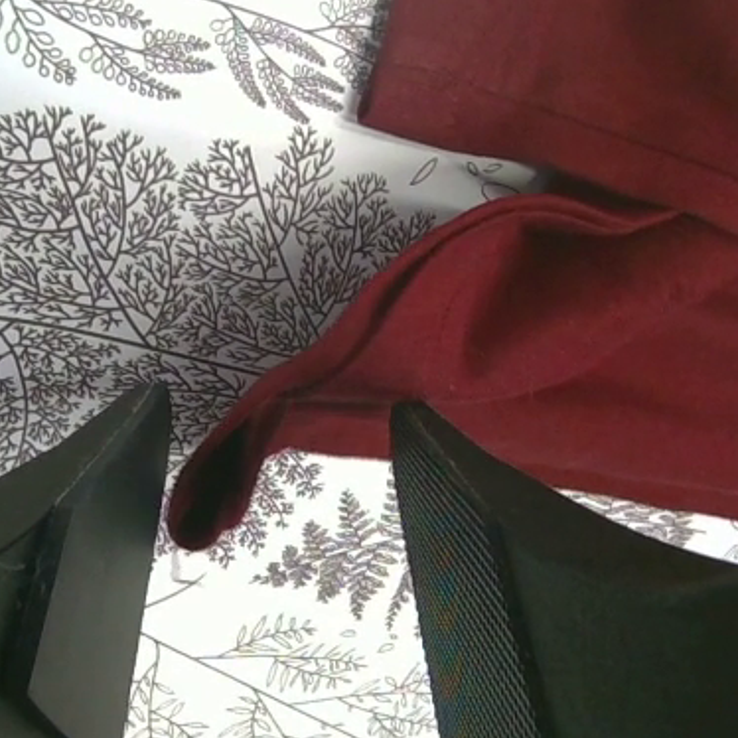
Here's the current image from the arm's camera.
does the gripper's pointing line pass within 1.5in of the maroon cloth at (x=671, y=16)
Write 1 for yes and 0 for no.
0
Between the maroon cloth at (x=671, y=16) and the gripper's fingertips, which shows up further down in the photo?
the gripper's fingertips
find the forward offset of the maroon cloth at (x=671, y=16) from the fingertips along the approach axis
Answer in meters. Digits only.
0.058
